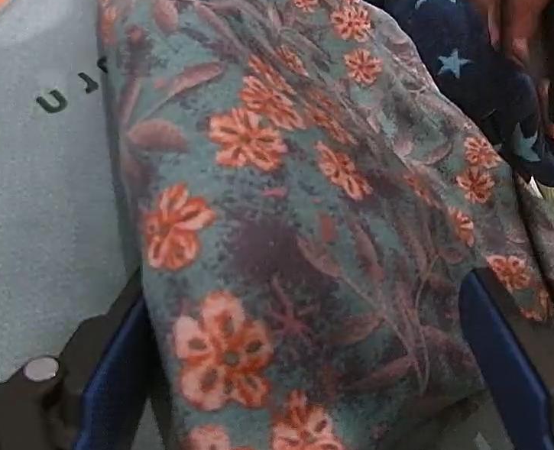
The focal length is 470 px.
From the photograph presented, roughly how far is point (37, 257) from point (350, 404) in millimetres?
75

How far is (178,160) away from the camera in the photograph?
0.095 m

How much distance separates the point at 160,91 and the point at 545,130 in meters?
0.379

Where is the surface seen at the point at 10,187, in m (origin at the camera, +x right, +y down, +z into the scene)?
(-0.064, -0.007, 0.099)

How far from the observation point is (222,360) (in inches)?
3.22

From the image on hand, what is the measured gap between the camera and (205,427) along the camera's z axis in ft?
0.257

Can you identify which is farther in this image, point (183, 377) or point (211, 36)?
point (211, 36)

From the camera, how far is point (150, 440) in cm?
9.0

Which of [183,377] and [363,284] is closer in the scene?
[183,377]

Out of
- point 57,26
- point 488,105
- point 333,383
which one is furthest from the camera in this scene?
point 488,105

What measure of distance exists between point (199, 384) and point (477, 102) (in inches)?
13.17

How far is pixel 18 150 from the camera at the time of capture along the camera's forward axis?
10.5 cm

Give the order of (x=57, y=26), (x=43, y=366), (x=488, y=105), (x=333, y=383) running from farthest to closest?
(x=488, y=105)
(x=57, y=26)
(x=333, y=383)
(x=43, y=366)

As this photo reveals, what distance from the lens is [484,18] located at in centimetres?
33.7

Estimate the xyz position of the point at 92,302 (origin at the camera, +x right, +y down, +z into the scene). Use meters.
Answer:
(-0.041, 0.018, 0.099)

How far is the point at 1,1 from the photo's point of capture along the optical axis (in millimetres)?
125

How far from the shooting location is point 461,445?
0.480 feet

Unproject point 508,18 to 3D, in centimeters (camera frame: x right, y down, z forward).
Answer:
(6.5, -5.7, 11.2)

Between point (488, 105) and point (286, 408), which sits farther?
point (488, 105)

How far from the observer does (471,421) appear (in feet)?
0.513

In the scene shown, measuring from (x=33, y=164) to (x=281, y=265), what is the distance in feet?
0.222

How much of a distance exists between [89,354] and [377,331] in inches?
2.37

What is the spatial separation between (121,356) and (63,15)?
0.119 m
